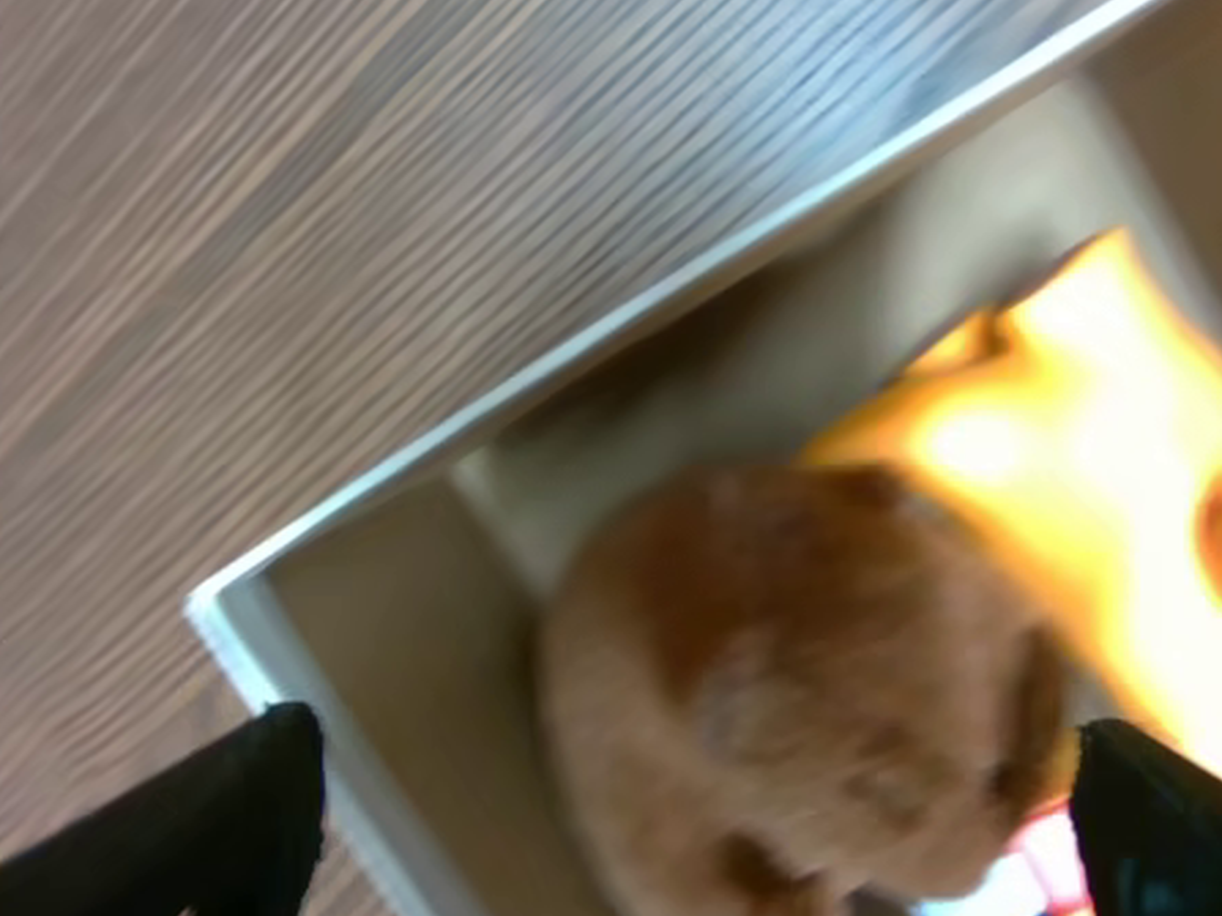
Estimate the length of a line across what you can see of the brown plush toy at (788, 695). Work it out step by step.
True size: about 9.5 cm
Opposite edges: (542, 700), (1061, 690)
Size in the image = sqrt((1061 - 542)^2 + (700 - 690)^2) = 519 px
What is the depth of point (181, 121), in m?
0.230
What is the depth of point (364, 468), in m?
0.241
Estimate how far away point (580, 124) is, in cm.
21.7
